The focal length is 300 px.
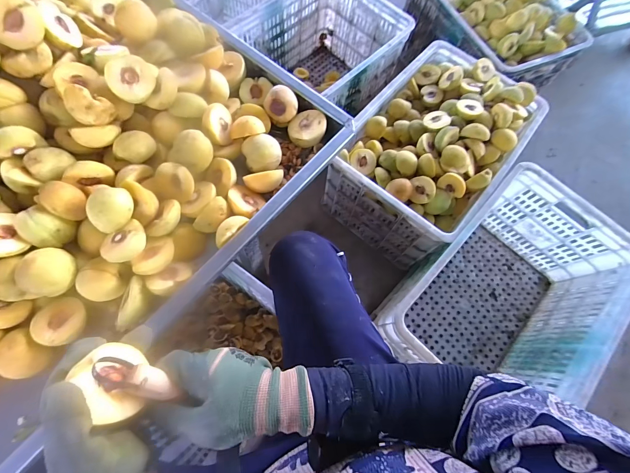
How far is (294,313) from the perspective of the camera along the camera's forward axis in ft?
1.486

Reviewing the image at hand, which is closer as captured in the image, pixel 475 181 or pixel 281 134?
pixel 281 134

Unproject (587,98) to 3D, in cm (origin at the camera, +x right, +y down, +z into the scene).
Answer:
(106.0, -53.7, 118.5)

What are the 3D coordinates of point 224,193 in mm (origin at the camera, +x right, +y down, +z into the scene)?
(-142, -68, 474)

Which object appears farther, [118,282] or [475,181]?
[475,181]

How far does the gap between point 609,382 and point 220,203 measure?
105.5 centimetres

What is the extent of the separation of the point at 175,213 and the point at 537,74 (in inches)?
40.76

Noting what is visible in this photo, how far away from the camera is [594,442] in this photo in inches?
7.40

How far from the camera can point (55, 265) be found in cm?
37.9

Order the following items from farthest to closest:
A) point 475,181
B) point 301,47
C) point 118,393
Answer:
point 301,47 → point 475,181 → point 118,393

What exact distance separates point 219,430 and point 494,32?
44.16 inches

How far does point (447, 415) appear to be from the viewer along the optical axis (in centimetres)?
27.5

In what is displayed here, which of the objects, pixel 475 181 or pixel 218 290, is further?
pixel 218 290

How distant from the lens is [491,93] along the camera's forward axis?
0.748 meters

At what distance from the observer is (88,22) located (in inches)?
19.41

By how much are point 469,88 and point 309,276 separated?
681mm

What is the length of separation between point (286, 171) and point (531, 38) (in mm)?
887

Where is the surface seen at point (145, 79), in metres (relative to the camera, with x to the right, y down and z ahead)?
(-0.242, -0.224, 0.435)

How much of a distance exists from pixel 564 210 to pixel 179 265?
822 millimetres

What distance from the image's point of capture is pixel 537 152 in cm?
111.7

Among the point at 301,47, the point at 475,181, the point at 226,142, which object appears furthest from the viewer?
the point at 301,47

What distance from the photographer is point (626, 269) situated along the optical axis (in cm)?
66.7

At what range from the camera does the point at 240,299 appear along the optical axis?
80.7 centimetres
